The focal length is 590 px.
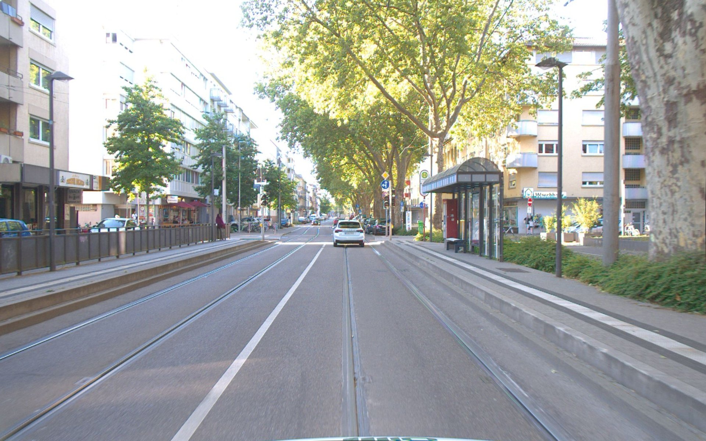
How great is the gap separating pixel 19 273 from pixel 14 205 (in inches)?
737

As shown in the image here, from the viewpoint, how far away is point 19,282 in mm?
11662

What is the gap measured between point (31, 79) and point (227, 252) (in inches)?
606

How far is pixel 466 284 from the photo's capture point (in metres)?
11.8

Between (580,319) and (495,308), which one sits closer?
(580,319)

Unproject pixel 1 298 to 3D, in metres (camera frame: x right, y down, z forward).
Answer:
(-5.47, 1.20, 9.09)

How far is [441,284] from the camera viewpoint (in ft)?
44.3

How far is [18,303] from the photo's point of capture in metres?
8.54

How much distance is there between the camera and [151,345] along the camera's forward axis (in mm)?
7291

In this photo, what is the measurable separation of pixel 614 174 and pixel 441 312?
180 inches

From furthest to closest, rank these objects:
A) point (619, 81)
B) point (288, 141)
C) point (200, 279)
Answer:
point (288, 141) → point (200, 279) → point (619, 81)

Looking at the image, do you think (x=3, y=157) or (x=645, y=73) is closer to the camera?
(x=645, y=73)

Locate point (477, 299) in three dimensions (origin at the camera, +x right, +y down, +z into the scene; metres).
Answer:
(2.05, 1.36, 10.21)

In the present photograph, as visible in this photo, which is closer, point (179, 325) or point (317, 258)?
point (179, 325)

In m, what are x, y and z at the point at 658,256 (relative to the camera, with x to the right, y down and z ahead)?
(4.61, 0.58, 9.14)

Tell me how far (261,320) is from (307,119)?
42798mm

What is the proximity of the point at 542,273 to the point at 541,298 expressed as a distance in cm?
458

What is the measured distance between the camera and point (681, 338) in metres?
6.03

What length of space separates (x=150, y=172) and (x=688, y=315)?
32.7 m

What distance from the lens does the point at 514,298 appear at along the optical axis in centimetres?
884

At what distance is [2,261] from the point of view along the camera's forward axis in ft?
40.5

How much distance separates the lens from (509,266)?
1543cm

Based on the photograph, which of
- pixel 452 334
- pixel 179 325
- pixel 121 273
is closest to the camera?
pixel 452 334
